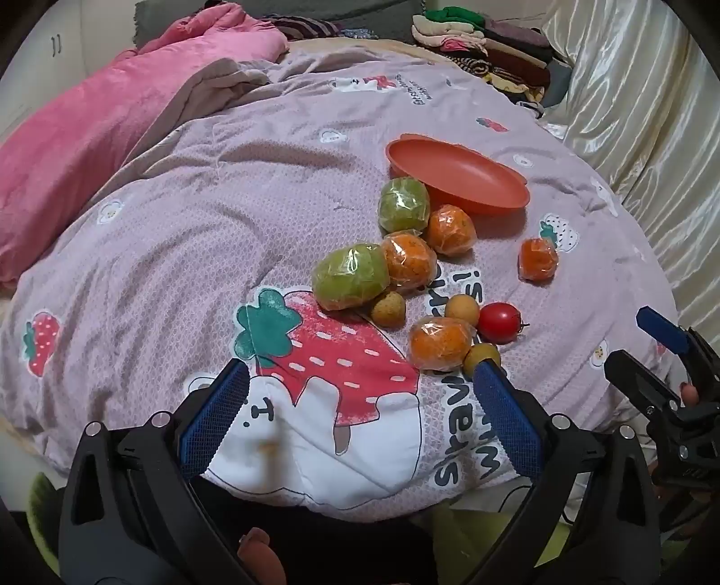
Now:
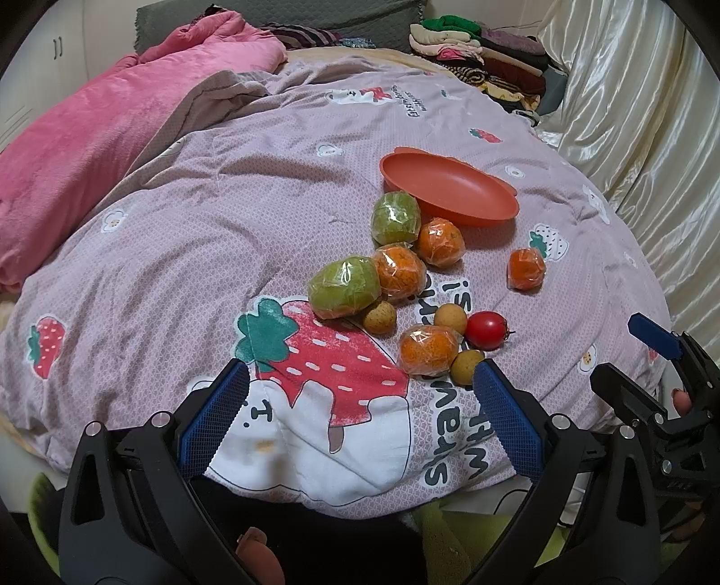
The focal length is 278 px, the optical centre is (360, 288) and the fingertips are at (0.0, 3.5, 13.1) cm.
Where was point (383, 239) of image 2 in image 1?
[391, 226]
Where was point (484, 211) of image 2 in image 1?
[495, 199]
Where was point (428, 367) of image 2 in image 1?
[441, 362]
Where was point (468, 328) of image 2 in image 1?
[481, 321]
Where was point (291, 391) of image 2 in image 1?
[294, 388]
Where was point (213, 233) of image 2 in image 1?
[211, 221]
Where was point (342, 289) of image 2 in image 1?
[349, 278]
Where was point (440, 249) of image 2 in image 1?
[451, 237]
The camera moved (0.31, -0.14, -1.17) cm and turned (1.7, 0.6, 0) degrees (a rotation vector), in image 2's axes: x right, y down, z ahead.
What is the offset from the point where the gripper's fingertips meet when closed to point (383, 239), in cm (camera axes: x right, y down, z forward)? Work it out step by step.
Match in image 1: (391, 226)
Lens distortion: small
Without the rotation = (391, 226) rotated by (-1.7, -0.6, 0) degrees = (388, 235)
Disparity in x = 388 - 383 = 5 px, too small to triangulate
Depth ~ 22.3 cm
Right of the camera = (x - centre x) * depth / focal length = (383 - 360) * 22.3 / 278 = 1.8 cm
Down from the camera = (y - centre y) * depth / focal length = (239 - 288) * 22.3 / 278 = -3.9 cm
Offset = (right, down, depth) - fingertips = (1.8, -3.9, 22.3) - (0.0, 3.5, 13.1) = (1.8, -7.4, 9.2) cm
Between the fingers? no
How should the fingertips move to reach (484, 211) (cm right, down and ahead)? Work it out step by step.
Match in image 1: (495, 199)
Lens distortion: too large to triangulate
Depth ~ 27.9 cm
Right of the camera ~ 13.9 cm
Down from the camera ~ -8.6 cm
Offset = (right, down, depth) - fingertips = (13.9, -8.6, 27.9) - (0.0, 3.5, 13.1) = (13.9, -12.1, 14.8) cm
Between the fingers? no
